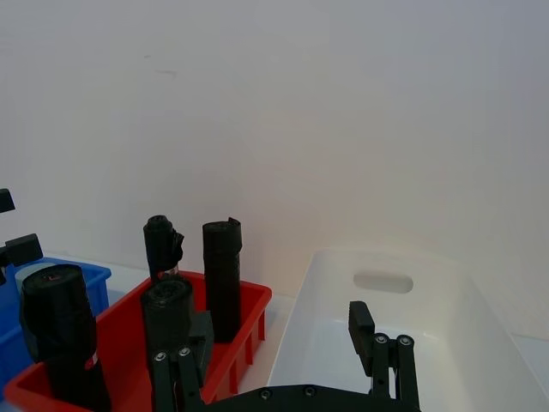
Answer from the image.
[INFO] range to the point at column 406, row 165: 0.451 metres
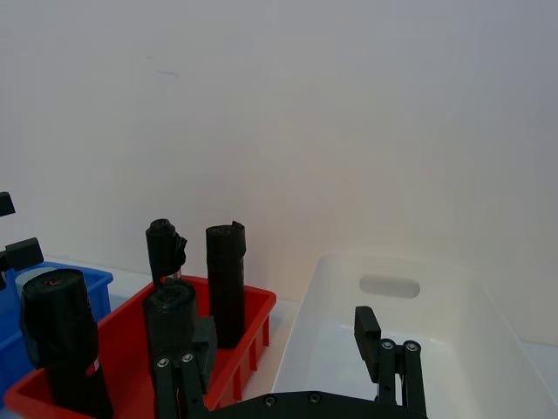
[INFO] range to the point at column 261, row 48: 0.462 metres
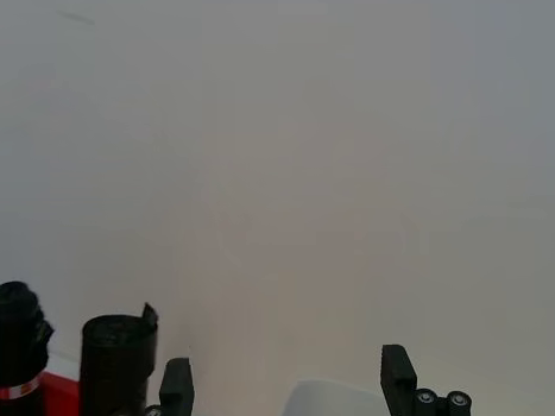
[INFO] range to the point at column 303, row 276: 0.389 metres
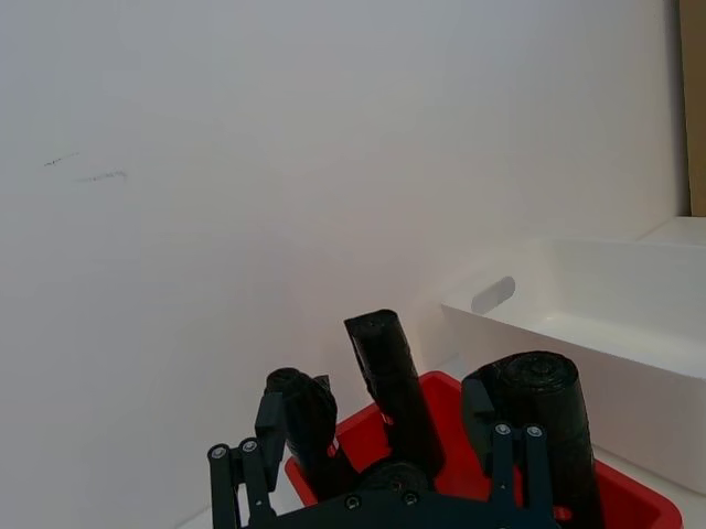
[INFO] range to the point at column 151, row 125: 0.389 metres
